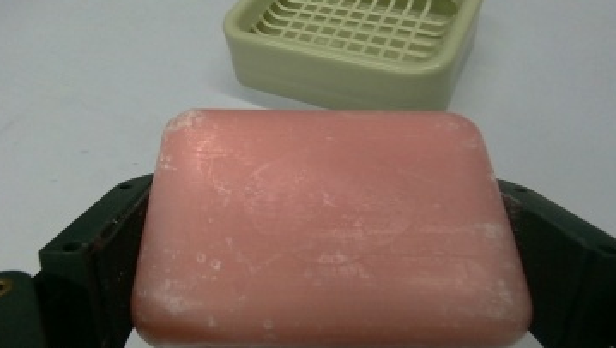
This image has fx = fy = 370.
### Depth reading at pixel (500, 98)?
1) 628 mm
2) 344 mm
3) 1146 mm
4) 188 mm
4

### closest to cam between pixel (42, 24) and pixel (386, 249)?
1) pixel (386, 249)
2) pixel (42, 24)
1

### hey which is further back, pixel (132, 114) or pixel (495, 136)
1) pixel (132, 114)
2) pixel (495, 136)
1

